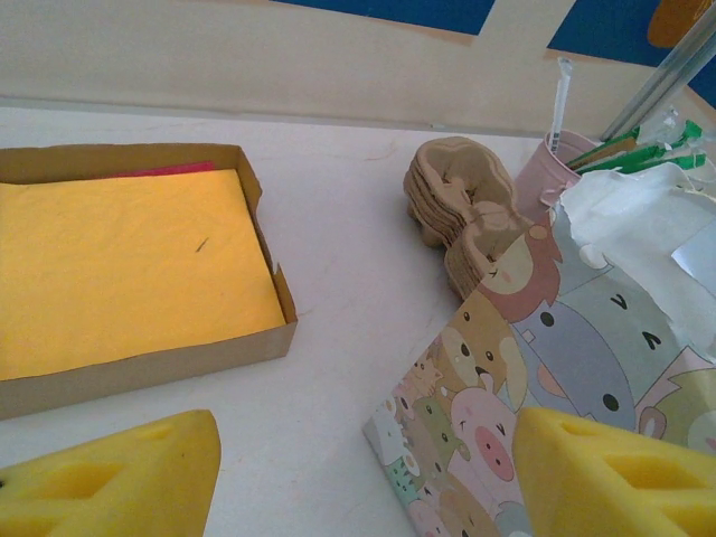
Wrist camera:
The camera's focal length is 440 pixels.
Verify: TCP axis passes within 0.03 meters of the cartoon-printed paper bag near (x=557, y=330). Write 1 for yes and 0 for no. 0
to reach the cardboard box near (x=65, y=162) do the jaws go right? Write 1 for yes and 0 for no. 0
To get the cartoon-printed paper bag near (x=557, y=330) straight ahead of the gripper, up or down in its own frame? down
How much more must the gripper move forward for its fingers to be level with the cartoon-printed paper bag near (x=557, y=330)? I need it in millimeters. 73 millimeters
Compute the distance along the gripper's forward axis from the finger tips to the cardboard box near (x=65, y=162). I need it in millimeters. 308 millimeters
